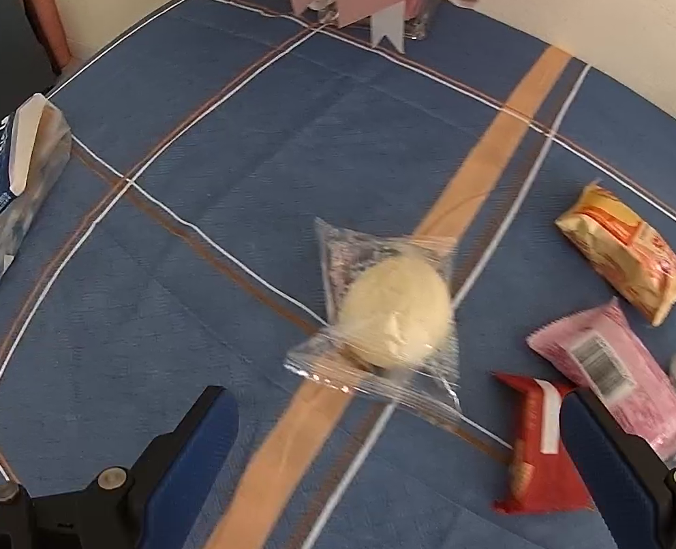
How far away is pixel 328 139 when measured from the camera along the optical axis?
28.3cm

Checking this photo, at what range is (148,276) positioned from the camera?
24.0cm

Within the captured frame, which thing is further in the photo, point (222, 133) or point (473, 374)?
point (222, 133)

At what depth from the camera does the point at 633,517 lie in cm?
5.6

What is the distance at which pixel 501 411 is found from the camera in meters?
0.203

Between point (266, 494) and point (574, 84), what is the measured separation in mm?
407

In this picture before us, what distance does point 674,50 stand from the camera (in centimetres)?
26.1

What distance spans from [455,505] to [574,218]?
6.95 inches

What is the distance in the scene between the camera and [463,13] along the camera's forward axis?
367 millimetres

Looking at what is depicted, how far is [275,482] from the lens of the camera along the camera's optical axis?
0.625 feet

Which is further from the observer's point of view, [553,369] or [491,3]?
[491,3]

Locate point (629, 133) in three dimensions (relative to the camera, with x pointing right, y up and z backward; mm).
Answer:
(255, 129, -292)

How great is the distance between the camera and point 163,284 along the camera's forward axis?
9.35 inches

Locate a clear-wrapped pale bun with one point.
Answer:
[394,310]

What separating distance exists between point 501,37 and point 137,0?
74.3 cm

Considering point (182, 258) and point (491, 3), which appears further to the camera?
point (491, 3)

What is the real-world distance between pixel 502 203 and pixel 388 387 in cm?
14.2

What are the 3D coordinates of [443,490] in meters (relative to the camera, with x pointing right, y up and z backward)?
(0.050, -0.110, -0.186)
